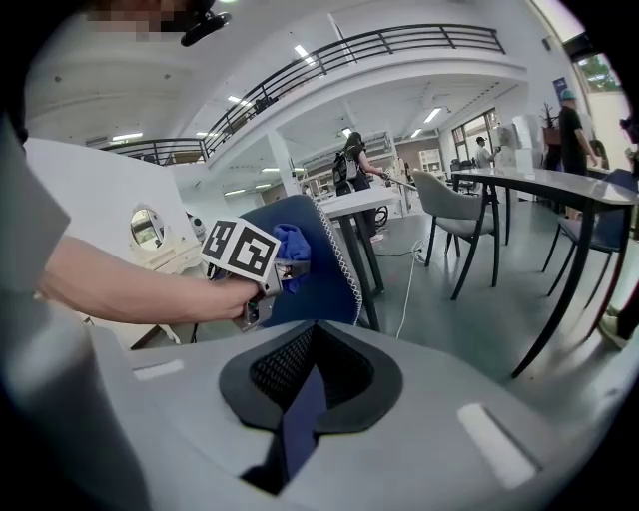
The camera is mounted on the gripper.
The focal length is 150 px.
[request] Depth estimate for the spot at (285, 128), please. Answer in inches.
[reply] 104.0
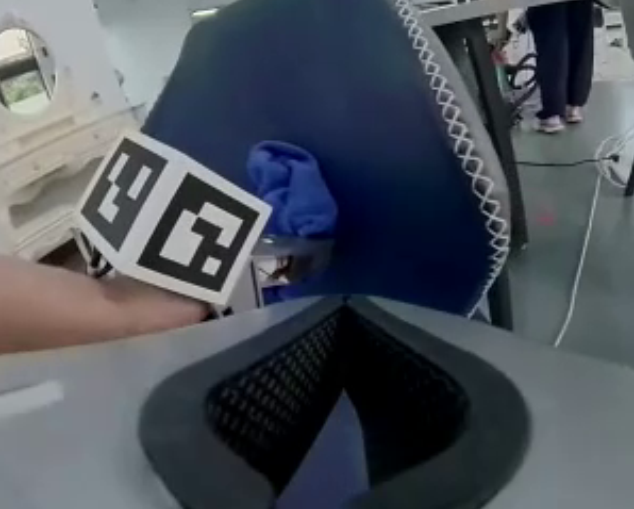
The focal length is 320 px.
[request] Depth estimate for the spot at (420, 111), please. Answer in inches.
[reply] 6.7
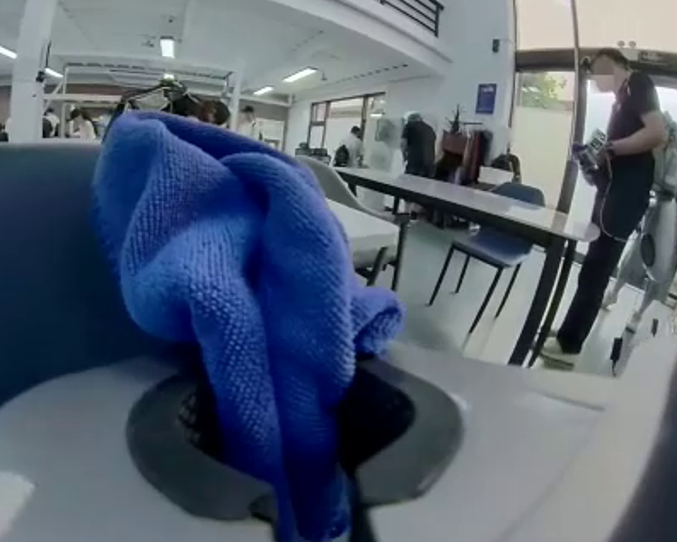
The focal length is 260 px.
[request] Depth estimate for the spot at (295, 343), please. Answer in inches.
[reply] 2.9
